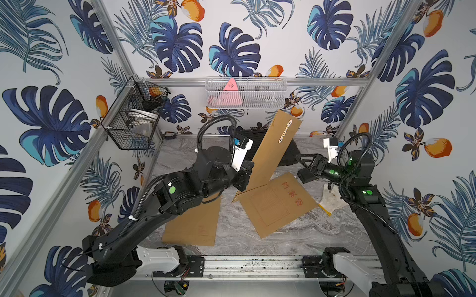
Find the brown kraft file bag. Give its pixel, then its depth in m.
(199, 227), 0.861 m
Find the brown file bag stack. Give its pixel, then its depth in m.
(269, 206), 0.936 m
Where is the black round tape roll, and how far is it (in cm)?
(168, 135), 122.0 cm
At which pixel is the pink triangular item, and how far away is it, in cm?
(231, 90), 91.5 cm
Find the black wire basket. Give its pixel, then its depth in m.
(144, 102), 0.992 m
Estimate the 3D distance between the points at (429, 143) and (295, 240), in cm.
62.0
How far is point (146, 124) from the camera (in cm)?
83.0
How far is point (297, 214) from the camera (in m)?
0.91
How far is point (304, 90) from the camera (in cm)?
101.3
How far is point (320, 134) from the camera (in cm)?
127.5
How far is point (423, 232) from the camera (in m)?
0.67
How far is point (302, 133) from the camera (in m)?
1.27
